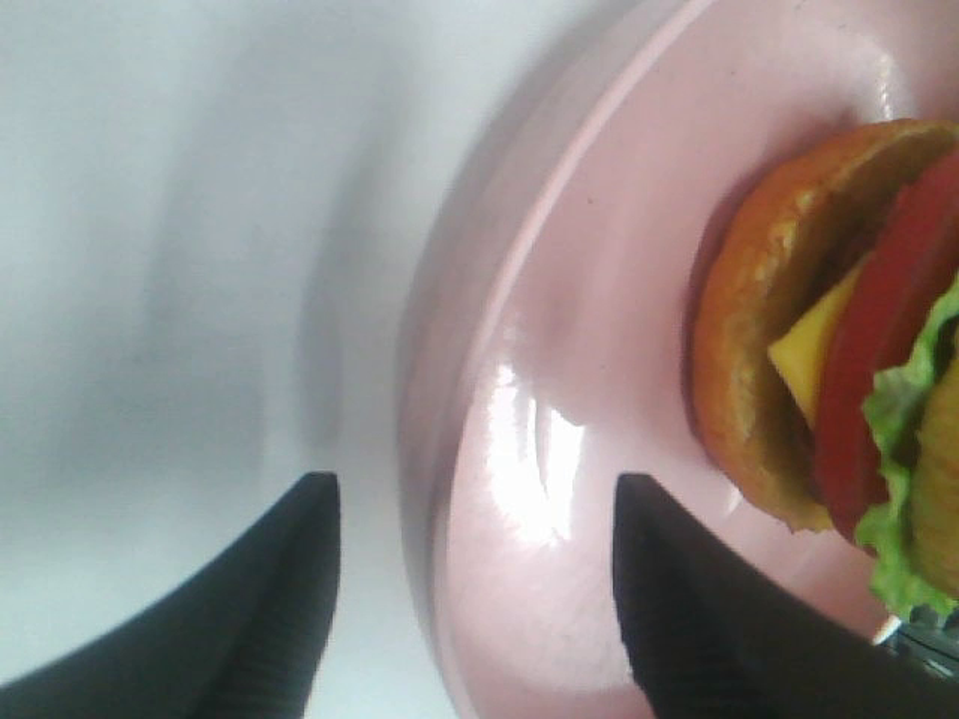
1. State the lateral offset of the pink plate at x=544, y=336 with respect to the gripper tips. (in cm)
right 1.5 cm
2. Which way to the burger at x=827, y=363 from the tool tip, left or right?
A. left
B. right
B
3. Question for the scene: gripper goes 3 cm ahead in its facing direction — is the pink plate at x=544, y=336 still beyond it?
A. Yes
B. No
A
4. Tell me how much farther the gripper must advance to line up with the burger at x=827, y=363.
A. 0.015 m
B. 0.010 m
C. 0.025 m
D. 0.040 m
D
